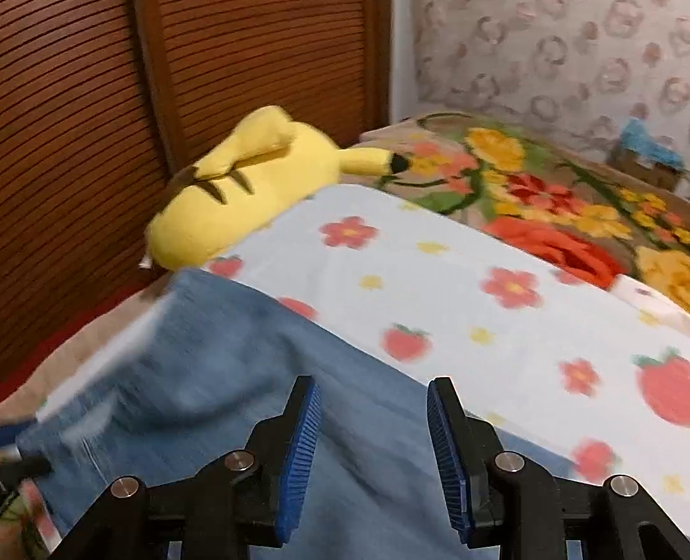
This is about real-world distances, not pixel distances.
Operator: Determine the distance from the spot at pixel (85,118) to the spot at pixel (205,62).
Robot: Around 10.9 inches
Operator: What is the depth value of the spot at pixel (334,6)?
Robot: Around 34.5 inches
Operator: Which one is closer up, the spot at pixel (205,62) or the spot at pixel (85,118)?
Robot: The spot at pixel (85,118)
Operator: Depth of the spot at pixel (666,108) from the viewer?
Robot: Around 47.8 inches
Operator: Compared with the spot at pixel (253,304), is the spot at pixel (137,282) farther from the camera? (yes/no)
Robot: Yes
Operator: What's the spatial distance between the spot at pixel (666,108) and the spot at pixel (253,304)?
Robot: Around 76.7 inches
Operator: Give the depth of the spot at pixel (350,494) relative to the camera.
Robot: Around 8.1 inches
